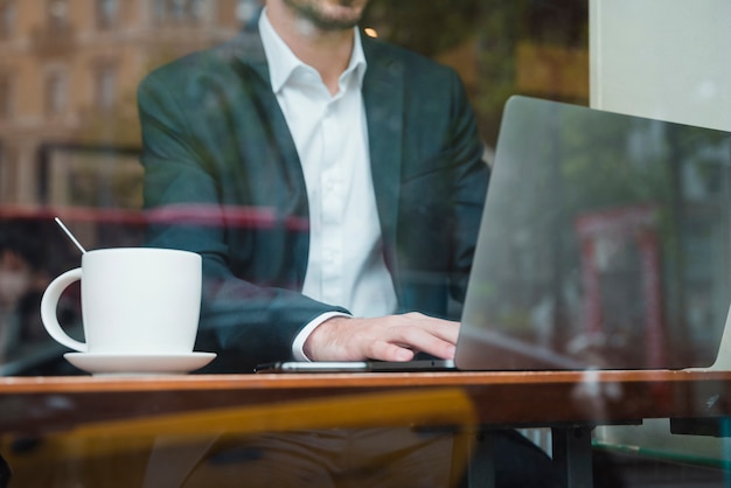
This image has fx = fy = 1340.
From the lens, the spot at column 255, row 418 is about 1.01 m away.
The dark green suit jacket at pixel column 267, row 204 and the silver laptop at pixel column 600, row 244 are 0.79 m apart.
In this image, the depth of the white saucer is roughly 1.04 m.
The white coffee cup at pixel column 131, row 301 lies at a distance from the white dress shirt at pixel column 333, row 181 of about 0.79 m.
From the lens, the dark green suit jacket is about 1.84 m away.
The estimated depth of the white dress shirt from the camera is 1.83 m.
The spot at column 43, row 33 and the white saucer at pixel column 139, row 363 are 1.33 m apart.
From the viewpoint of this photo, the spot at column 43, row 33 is 2.24 m away.
